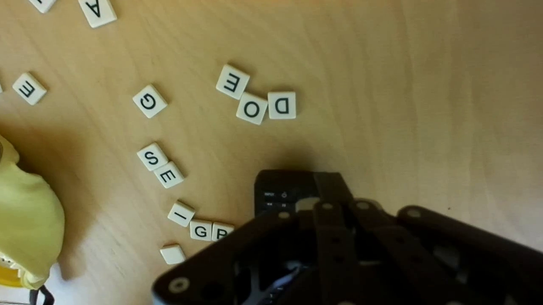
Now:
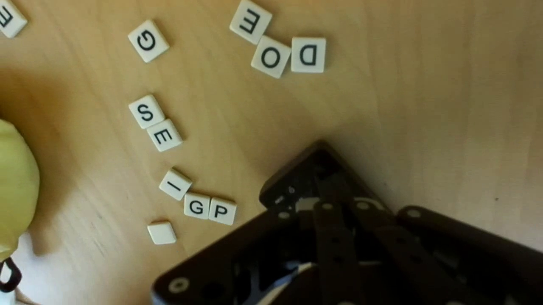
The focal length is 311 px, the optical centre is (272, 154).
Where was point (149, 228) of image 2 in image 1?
[161, 251]
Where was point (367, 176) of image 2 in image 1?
hidden
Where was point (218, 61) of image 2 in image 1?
[209, 113]
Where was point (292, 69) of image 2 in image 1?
[270, 117]
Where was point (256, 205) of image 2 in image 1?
hidden
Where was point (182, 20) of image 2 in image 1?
[176, 84]
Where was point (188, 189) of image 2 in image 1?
[192, 217]
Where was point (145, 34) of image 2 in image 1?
[146, 96]
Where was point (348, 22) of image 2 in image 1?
[311, 78]
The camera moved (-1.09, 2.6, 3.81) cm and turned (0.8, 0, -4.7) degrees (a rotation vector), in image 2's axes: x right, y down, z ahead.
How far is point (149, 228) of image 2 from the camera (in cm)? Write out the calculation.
Same point in image 1: (161, 251)
Lens distortion: small
Without the rotation = (161, 251) rotated by (-0.8, 0, 4.7) degrees = (153, 246)
Shift in y = 246 - 228 = 18 px
Pixels from centre = 246 - 154 = 92 px
Depth = (focal length * move down - pixels from centre * move ahead) / shift = (311 * 2.6 - 92 * 3.81) / 18 = (808.6 - 350.52) / 18 = 458.08 / 18 = 25.4 cm
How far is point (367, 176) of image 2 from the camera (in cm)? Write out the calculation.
Same point in image 1: hidden, so can't triangulate
Depth ~ 19.9 cm
